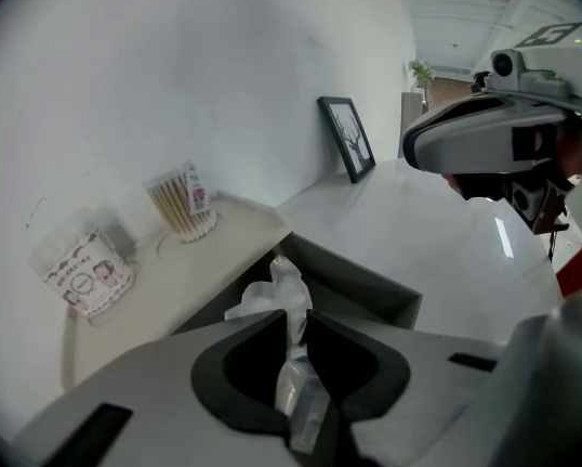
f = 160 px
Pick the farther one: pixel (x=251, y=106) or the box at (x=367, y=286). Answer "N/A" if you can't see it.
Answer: Pixel (x=251, y=106)
